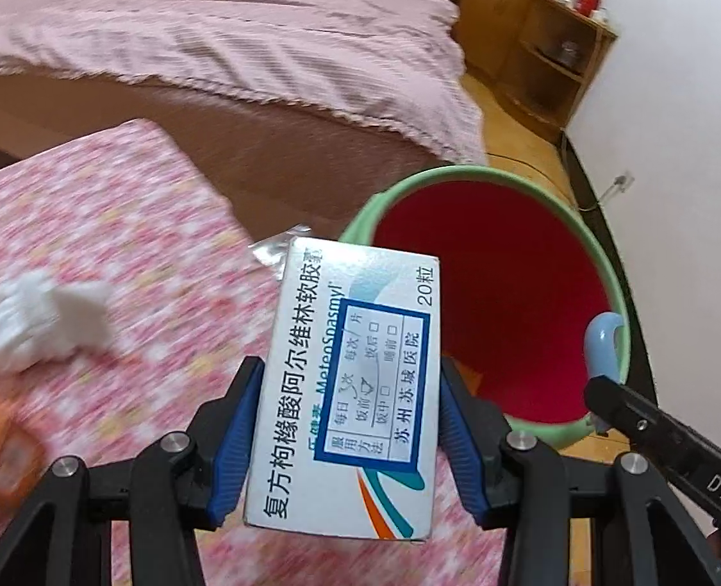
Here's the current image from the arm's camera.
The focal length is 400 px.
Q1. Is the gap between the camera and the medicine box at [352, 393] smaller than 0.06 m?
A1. No

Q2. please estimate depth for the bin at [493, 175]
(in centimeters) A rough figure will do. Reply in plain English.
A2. The estimated depth of the bin at [493, 175] from the camera is 33 cm.

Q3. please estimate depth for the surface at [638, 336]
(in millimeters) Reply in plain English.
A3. The surface at [638, 336] is at a depth of 1047 mm.

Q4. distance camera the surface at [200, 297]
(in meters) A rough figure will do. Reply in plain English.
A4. Relative to the camera, the surface at [200, 297] sits at a depth of 0.22 m.

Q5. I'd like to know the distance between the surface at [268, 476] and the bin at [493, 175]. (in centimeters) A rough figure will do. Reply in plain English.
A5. A string stretched from the surface at [268, 476] to the bin at [493, 175] would measure 32 cm.

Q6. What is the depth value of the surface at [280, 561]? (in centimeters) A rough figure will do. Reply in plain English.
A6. The surface at [280, 561] sits 15 cm from the camera.

